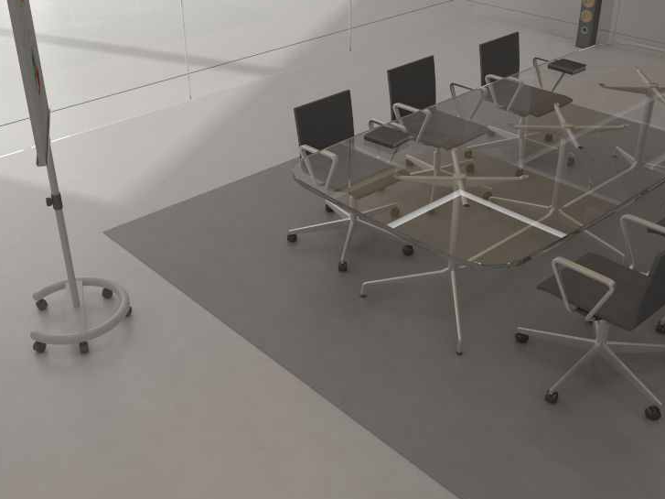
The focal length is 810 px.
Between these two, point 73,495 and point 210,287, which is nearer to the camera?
point 73,495

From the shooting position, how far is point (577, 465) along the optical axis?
328 centimetres

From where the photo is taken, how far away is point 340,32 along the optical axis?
769cm

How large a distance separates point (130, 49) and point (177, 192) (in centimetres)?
158

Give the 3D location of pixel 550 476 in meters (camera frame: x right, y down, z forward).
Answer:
(0.84, 0.88, 3.23)

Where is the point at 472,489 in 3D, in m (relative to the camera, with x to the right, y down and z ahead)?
(0.53, 0.92, 3.18)

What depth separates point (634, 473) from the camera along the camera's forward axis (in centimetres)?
325

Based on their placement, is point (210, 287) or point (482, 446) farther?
point (210, 287)

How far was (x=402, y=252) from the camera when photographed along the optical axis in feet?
15.3

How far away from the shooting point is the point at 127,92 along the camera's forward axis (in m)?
6.34

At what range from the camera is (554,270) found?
11.2 ft

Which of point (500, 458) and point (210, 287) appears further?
point (210, 287)

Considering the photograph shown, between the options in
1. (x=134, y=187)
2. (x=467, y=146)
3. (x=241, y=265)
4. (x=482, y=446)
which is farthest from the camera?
(x=134, y=187)

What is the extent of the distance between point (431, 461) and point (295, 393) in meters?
0.69

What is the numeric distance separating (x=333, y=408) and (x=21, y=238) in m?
2.38

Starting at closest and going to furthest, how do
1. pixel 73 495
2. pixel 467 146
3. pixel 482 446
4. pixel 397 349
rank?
pixel 73 495 → pixel 482 446 → pixel 397 349 → pixel 467 146

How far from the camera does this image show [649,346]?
377 centimetres

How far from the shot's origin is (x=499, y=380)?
372cm

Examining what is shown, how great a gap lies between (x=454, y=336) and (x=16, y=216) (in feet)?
9.39

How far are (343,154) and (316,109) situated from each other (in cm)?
56

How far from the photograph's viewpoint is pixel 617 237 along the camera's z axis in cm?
479

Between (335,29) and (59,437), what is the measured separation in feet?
17.2

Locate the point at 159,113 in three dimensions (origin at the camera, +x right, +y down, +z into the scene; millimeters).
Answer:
(-1409, -1103, 6521)
